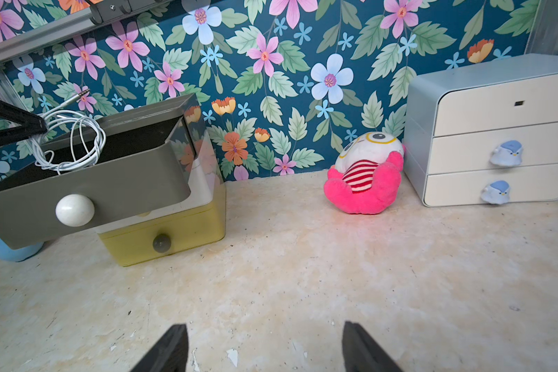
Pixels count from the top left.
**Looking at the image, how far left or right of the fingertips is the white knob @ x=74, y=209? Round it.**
Left: 7 inches

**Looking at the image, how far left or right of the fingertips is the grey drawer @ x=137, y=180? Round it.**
Left: 5 inches

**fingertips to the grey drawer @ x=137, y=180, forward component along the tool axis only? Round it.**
About 6 inches

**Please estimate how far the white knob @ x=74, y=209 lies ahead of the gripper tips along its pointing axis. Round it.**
About 5 inches

